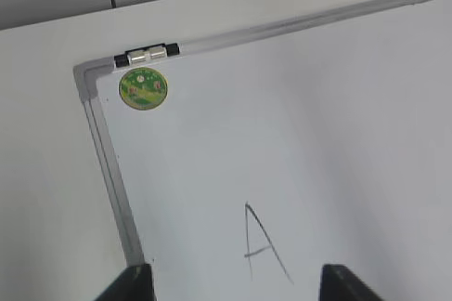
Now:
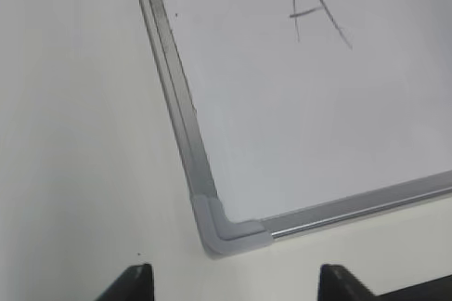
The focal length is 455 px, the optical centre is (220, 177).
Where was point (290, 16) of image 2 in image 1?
[245, 255]
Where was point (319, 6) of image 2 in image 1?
[268, 246]
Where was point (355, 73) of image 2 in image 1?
out of view
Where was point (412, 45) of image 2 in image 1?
hidden
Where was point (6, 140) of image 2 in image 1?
out of view
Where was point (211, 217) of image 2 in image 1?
out of view
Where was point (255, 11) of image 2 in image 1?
[216, 252]
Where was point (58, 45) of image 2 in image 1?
[52, 290]
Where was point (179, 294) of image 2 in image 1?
out of view
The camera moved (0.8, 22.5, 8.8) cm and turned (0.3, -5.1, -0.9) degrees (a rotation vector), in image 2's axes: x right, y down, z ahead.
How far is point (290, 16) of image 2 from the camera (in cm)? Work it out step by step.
Same point in image 1: (245, 255)
Lens distortion: small
With the camera's turn undone = (245, 255) rotated by (-0.3, 5.1, 0.9) degrees = (285, 259)
Parallax in y = 259 − 16 = 243 px
Pixels from centre = 259 − 177 = 82 px
Depth = (focal length × move down − pixels from centre × move ahead) / parallax = (455 × 22.5 − 82 × 8.8) / 243 = (10237.5 − 721.6) / 243 = 9515.9 / 243 = 39.2 cm
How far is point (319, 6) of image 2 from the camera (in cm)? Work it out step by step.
Same point in image 1: (268, 246)
Lens distortion: small
With the camera's turn undone = (268, 246) rotated by (-0.3, 5.1, 0.9) degrees = (308, 250)
Parallax in y = 250 − 6 = 244 px
Pixels from centre = 250 − 177 = 73 px
Depth = (focal length × move down − pixels from centre × move ahead) / parallax = (455 × 22.5 − 73 × 8.8) / 244 = (10237.5 − 642.4) / 244 = 9595.1 / 244 = 39.3 cm
